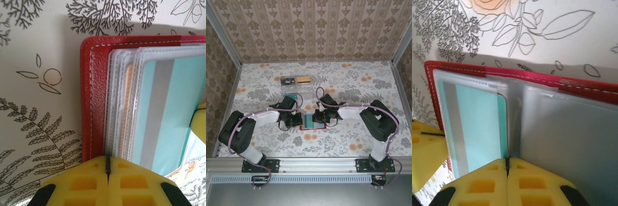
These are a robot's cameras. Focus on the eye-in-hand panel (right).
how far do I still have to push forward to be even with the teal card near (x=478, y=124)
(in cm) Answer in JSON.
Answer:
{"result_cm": 1.4}
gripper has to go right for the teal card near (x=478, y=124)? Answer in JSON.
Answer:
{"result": false}
